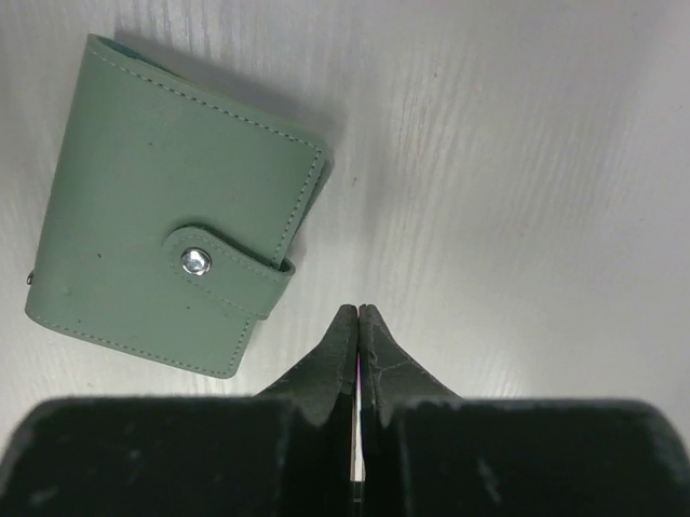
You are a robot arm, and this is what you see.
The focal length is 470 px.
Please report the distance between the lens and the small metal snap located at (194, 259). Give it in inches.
about 6.1 inches

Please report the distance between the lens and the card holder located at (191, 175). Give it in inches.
about 5.7 inches

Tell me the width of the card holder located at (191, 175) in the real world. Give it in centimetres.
about 7.6 centimetres

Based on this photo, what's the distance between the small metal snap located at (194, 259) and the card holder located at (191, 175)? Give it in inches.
about 1.1 inches

